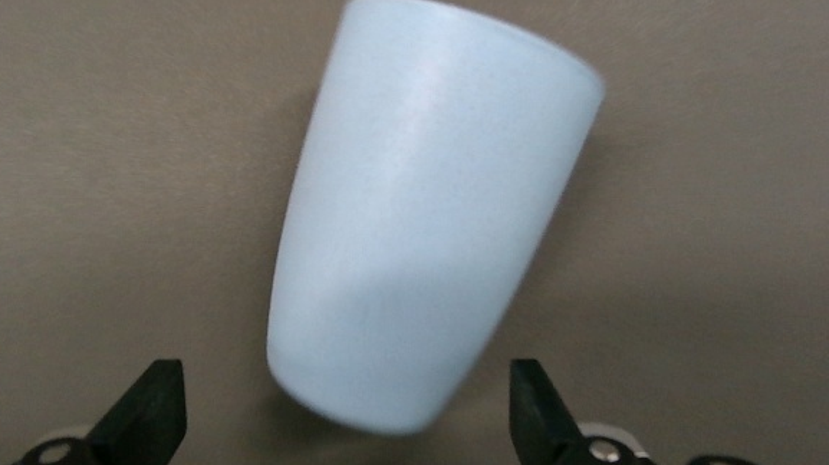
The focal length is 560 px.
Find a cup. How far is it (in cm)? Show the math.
Position in the image: (427, 240)
Edges: (348, 426), (485, 16)
Apparent size = sqrt((485 - 348)**2 + (426 - 16)**2) = 432 px
Physical size ~ 10.6 cm
Distance from the camera = focal length * physical size / apparent size = 560 * 10.6 / 432 = 13.7 cm
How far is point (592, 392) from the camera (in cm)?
18.5
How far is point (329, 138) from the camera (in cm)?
14.0
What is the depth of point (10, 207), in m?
0.194
